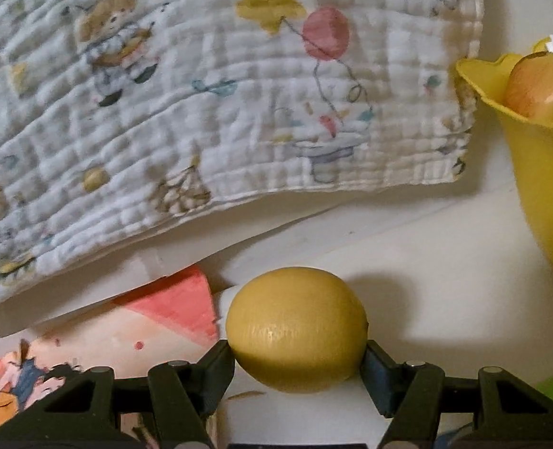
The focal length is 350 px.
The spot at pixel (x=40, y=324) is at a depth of 243 millimeters.
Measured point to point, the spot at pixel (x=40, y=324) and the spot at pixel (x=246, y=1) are 278 millimeters apart.
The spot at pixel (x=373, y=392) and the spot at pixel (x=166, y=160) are 143 millimeters apart.
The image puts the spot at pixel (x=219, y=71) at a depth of 155 millimeters.
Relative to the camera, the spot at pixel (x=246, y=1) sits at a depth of 139 millimeters.
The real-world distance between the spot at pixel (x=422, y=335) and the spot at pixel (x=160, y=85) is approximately 176 millimeters.
